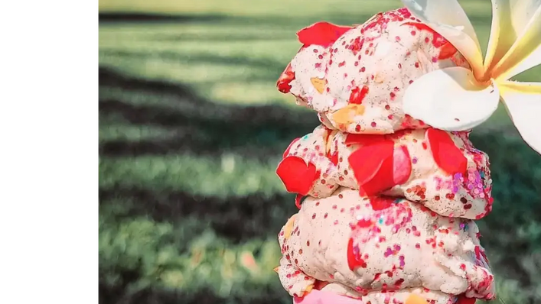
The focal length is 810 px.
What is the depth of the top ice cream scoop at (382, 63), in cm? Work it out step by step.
Endpoints: (288, 64), (465, 63)
Physical size ≈ 4.3 cm
Size in the image = sqrt((465 - 288)^2 + (64 - 63)^2) = 177 px
Distance = focal length * physical size / size in the image = 810 * 4.3 / 177 = 19.7 cm
